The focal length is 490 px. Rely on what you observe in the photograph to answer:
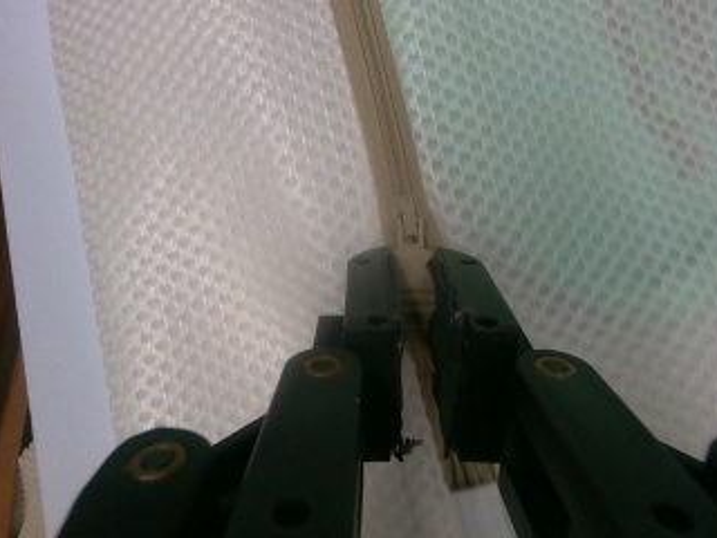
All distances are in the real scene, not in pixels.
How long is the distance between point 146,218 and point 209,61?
0.151 feet

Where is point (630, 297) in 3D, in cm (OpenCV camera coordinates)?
(7.0, 0.7, 12.4)

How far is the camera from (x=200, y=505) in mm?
54

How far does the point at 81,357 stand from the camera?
4.91 inches

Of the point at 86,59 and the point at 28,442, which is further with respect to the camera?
the point at 28,442

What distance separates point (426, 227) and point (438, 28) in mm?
61

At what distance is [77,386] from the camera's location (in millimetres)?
124

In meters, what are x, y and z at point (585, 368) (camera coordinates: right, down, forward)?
(0.033, 0.014, 0.070)

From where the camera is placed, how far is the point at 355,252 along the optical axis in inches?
4.29

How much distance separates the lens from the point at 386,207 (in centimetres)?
10.7

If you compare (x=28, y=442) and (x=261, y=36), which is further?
(x=28, y=442)

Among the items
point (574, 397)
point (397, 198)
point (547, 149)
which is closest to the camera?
point (574, 397)

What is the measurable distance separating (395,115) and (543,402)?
0.086 meters

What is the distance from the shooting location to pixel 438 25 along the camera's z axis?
0.130 meters

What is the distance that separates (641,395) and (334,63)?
115 mm

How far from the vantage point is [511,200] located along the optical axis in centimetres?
12.7

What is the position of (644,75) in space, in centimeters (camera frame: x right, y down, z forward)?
(7.8, -5.3, 13.1)

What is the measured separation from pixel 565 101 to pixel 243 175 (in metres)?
0.089

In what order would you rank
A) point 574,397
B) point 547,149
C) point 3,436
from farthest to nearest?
point 3,436
point 547,149
point 574,397

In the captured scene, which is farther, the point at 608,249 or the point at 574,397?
the point at 608,249

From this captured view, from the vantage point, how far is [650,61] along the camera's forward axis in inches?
5.15

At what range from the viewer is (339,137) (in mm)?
128
